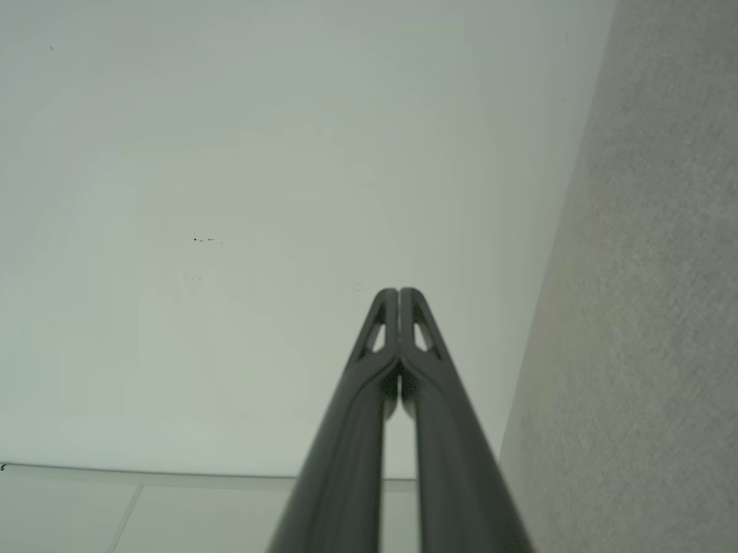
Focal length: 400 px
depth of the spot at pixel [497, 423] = 86.3 centimeters
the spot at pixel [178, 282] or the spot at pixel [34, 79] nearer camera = the spot at pixel [34, 79]
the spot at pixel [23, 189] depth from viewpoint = 62.5 centimeters
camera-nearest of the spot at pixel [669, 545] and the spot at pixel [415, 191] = the spot at pixel [669, 545]
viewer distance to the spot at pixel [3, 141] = 58.4 centimeters
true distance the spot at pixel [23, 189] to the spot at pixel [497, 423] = 96.9 centimeters
